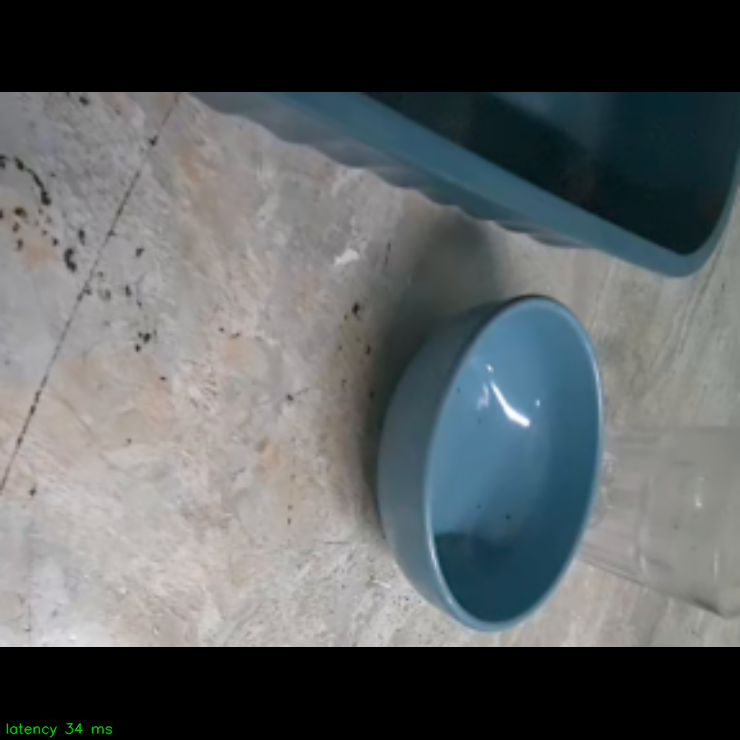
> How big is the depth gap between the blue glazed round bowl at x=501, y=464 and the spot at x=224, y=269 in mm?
Around 97 millimeters deeper.
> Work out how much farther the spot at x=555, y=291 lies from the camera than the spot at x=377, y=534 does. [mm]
78 millimeters farther.
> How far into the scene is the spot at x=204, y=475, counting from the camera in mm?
I'd estimate 226 millimeters.
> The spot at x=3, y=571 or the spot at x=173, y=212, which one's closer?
The spot at x=3, y=571 is in front.
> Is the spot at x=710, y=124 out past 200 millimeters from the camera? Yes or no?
yes
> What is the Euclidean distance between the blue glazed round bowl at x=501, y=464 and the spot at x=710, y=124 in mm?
Roughly 153 millimeters.
